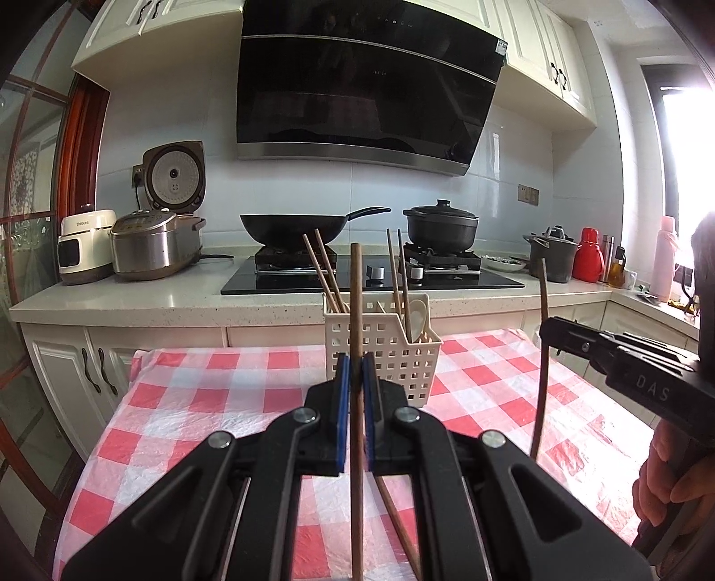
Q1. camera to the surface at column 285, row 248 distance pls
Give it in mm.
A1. ~713 millimeters

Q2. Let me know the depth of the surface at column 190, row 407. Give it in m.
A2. ~0.322 meters

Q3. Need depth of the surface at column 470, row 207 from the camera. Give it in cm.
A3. ~119.0 centimeters

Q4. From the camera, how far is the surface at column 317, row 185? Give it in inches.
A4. ~39.7 inches

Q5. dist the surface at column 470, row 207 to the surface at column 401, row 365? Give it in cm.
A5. ~109.8 centimeters

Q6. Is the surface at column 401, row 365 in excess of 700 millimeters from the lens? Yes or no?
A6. no

